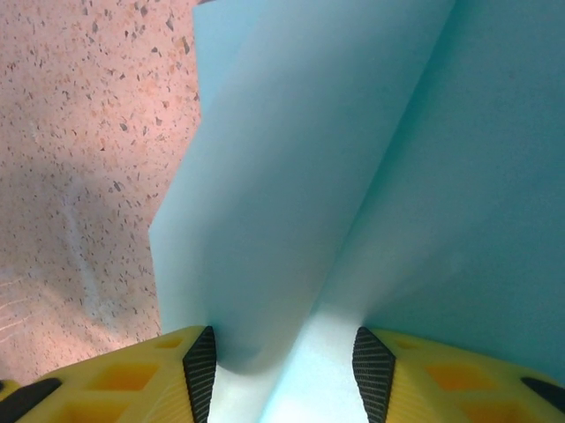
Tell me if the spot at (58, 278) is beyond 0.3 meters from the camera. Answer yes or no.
No

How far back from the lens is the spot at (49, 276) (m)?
Approximately 0.215 meters

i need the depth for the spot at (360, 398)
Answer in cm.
Approximately 9.8 centimeters

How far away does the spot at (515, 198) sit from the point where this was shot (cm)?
Approximately 6.3 centimeters

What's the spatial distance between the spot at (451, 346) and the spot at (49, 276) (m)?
Approximately 0.232 meters

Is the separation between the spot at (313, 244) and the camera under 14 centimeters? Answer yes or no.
Yes

